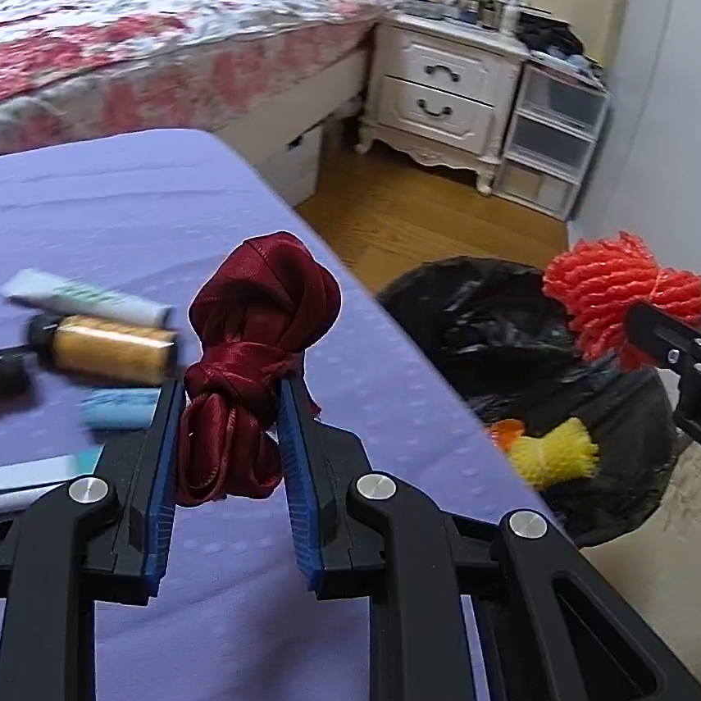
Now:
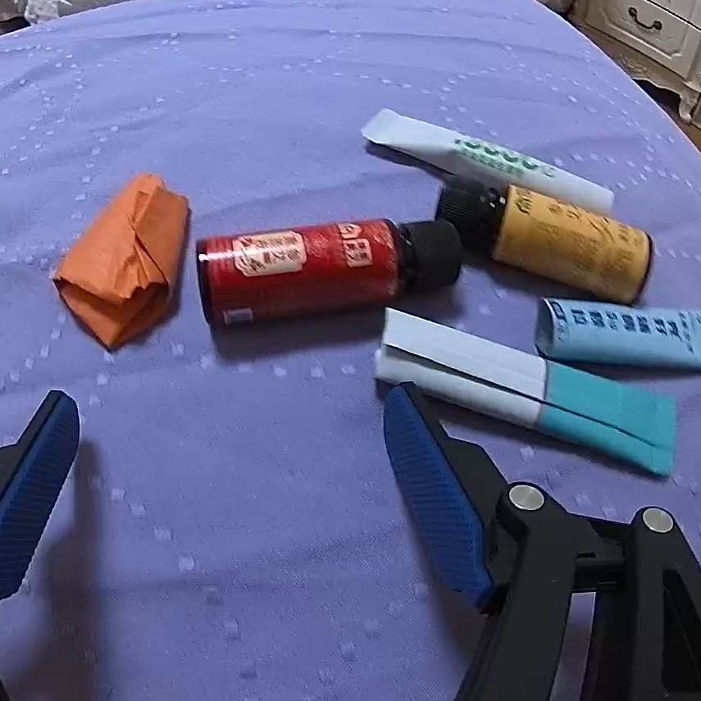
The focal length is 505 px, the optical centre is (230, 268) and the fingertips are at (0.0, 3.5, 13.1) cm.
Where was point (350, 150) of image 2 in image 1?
out of view
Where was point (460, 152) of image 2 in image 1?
[59, 295]
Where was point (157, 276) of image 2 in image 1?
out of view
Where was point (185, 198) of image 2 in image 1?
out of view
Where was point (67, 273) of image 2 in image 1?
out of view
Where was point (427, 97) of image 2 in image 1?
[66, 253]
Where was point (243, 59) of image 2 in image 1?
out of view
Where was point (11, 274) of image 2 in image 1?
out of view
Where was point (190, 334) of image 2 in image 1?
out of view
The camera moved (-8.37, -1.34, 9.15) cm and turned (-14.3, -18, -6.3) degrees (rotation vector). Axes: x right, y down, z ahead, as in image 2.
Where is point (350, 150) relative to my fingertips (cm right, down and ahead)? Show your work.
Match in image 1: out of view, so can't triangulate
Estimated depth ≈ 17.9 cm
Right of the camera ≈ 4.4 cm
Down from the camera ≈ -4.4 cm
From the fingertips = (right, down, depth) - fingertips = (4.4, -4.4, 17.9) - (0.0, 3.5, 13.1) = (4.4, -7.9, 4.8) cm
Between the fingers? no
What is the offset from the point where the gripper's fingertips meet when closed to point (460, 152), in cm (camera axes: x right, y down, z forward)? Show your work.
Match in image 1: (59, 295)
Lens distortion: too large to triangulate
Estimated depth ≈ 15.8 cm
Right of the camera ≈ 7.9 cm
Down from the camera ≈ -4.0 cm
From the fingertips = (right, down, depth) - fingertips = (7.9, -4.0, 15.8) - (0.0, 3.5, 13.1) = (7.9, -7.5, 2.7) cm
Between the fingers? no
